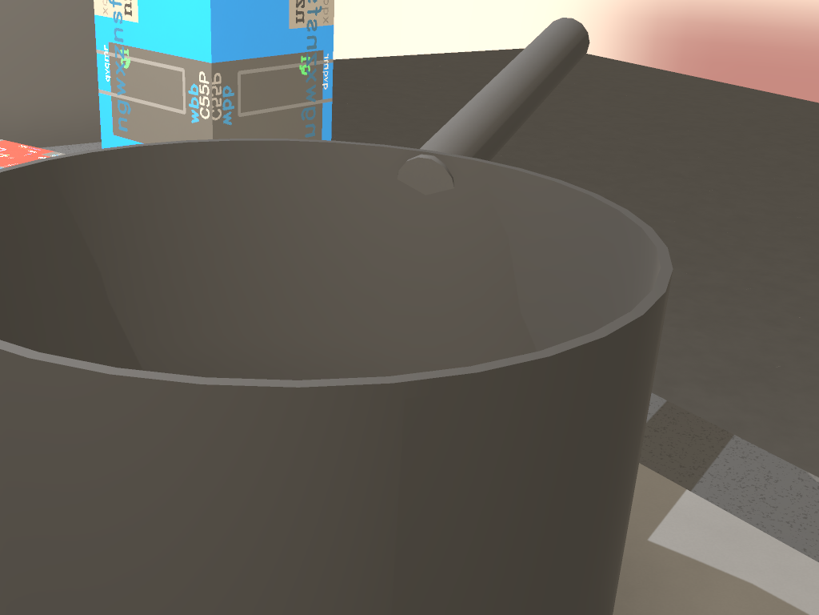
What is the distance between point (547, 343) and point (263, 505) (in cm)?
17.0

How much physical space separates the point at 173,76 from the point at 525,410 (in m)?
0.263

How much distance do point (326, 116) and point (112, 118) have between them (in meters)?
0.090

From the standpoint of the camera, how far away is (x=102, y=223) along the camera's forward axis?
1.181ft

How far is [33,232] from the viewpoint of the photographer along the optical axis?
33.9 cm

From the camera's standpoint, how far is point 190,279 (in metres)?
0.386

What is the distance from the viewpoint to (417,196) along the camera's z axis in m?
0.380

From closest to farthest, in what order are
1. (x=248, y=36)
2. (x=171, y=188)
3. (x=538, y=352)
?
(x=538, y=352) < (x=171, y=188) < (x=248, y=36)

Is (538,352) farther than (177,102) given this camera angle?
No

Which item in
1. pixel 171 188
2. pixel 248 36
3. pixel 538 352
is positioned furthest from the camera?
pixel 248 36

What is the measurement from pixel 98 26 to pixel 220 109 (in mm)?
74

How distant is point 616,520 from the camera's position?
0.877 ft

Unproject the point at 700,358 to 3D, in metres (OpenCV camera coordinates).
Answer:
(0.596, 0.104, 2.229)

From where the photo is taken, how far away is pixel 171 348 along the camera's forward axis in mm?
391

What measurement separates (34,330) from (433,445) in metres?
0.186

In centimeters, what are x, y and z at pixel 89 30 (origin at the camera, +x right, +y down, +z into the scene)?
(-24.4, -21.0, 82.7)

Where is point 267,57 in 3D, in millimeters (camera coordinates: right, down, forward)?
(-56, -99, 432)

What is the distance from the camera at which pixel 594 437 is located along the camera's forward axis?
0.238m

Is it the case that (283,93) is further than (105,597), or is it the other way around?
(283,93)

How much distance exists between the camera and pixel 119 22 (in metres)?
0.440

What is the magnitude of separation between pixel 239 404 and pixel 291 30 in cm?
27.3

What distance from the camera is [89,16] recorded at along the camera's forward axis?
823mm
